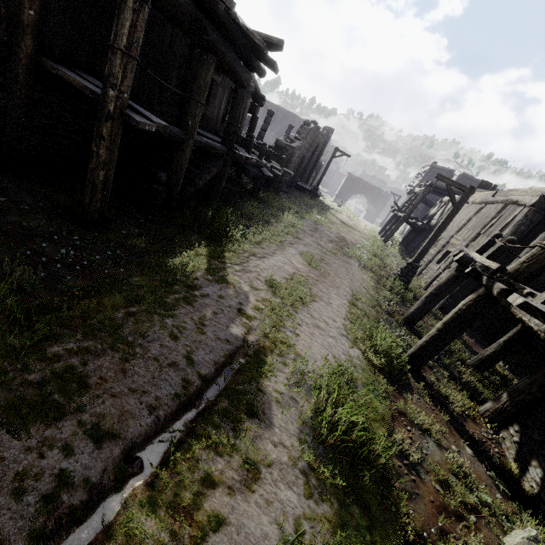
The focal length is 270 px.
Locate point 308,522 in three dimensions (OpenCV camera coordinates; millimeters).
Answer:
(359, 2481, 2705)

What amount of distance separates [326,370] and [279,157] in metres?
15.3

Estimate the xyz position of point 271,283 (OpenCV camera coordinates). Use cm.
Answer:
(-3, 26, 661)

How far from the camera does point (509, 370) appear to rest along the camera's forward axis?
9.52 metres

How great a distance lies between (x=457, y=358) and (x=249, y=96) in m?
13.7

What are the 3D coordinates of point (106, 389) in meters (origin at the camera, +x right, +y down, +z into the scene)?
(-1.77, 1.25, 2.92)

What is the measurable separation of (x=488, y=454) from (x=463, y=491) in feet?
5.87

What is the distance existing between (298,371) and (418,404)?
9.96 ft

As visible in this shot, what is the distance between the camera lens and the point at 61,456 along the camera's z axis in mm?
2316

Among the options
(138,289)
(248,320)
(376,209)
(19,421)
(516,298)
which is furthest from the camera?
(376,209)

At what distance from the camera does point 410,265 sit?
1202 cm

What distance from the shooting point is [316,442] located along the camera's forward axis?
11.2ft

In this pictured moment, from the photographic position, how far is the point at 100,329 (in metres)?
3.43

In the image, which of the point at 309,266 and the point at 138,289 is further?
the point at 309,266

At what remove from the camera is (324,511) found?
9.42 feet

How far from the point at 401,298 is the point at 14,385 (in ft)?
36.9

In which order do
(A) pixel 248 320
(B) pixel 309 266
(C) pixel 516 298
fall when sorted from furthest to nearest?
1. (B) pixel 309 266
2. (A) pixel 248 320
3. (C) pixel 516 298

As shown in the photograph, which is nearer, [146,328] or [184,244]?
[146,328]

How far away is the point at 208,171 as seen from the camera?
28.6 feet

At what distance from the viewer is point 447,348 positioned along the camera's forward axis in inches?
324

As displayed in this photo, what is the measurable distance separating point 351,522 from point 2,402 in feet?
11.9

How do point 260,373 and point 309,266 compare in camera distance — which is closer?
point 260,373

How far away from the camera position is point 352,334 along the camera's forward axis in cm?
620
